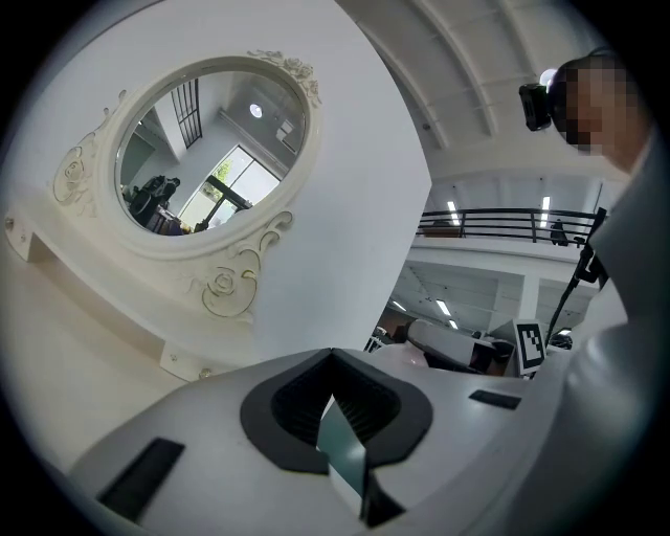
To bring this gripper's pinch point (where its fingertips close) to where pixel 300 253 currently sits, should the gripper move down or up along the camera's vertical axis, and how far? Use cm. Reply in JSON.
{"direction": "up", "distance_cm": 9.6}

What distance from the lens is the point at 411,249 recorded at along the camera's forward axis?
2999mm

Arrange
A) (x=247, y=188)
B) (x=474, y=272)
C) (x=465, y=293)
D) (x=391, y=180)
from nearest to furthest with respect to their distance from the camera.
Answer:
(x=247, y=188), (x=391, y=180), (x=474, y=272), (x=465, y=293)

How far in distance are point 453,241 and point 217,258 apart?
3207 millimetres

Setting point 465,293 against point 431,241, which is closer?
point 431,241

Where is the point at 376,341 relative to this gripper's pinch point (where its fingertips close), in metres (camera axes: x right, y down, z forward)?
(1.511, 2.693, 5.340)

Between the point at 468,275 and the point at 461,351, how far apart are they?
11.703 feet

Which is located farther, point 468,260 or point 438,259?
point 438,259

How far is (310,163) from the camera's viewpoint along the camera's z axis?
38.8 cm

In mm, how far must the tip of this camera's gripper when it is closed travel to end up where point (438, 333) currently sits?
105

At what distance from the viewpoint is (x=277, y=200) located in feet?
1.166

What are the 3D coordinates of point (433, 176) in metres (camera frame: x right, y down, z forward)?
(2.729, -2.537, 3.612)

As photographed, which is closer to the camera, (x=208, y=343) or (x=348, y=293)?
(x=208, y=343)

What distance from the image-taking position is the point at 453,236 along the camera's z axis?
2.648 meters

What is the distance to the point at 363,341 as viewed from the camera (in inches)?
27.81

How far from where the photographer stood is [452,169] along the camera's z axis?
3229 mm

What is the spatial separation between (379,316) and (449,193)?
17.214 ft

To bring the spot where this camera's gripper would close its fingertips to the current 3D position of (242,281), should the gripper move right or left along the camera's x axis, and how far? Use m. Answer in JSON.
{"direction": "left", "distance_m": 0.231}

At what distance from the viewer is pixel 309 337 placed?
0.526 m

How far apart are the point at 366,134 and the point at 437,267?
9.283ft

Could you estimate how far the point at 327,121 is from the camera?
1.449 feet

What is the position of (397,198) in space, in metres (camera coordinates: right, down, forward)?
(0.301, -0.338, 0.704)

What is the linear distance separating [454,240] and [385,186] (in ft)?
8.527

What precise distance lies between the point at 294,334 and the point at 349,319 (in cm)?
23.3

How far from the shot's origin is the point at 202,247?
0.910 ft

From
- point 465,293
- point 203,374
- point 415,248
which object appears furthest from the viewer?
point 465,293

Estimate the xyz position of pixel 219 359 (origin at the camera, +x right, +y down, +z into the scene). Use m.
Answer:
(-0.211, 0.168, 0.226)
